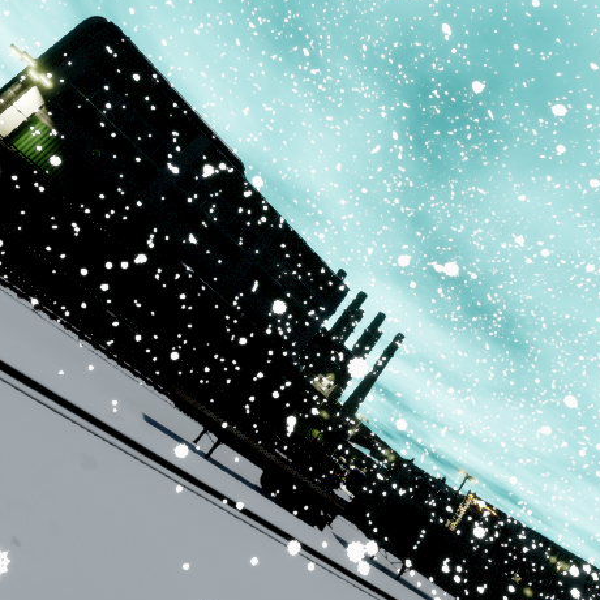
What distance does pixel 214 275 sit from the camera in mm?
31857

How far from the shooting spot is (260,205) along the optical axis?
33.0 m

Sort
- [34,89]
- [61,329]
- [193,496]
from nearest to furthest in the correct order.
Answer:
[193,496] < [61,329] < [34,89]

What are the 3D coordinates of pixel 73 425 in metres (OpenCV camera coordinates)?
(-5.41, 3.06, 10.24)

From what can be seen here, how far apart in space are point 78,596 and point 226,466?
14.8m

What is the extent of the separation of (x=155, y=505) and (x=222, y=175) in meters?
26.4

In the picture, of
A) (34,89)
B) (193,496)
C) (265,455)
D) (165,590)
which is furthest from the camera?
(34,89)

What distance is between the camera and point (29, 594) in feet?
15.3

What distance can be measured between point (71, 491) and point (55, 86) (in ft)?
90.7

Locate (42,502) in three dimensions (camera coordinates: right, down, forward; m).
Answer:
(-3.89, 3.10, 6.45)

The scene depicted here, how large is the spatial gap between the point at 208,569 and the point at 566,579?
97307 mm

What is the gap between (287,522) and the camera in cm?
1506

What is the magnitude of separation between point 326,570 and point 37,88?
99.2 feet

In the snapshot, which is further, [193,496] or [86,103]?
[86,103]

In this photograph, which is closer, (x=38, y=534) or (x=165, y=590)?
(x=38, y=534)

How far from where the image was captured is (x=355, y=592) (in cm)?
1376

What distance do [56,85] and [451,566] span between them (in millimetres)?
37028

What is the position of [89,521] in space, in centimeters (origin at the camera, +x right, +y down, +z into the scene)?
(-340, 361, 684)

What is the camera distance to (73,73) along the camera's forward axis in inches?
1074

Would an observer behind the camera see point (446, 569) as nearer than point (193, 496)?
Yes

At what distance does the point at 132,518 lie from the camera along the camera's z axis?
26.0ft

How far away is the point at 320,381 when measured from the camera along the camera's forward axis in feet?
179

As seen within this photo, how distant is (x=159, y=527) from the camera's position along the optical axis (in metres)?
8.33
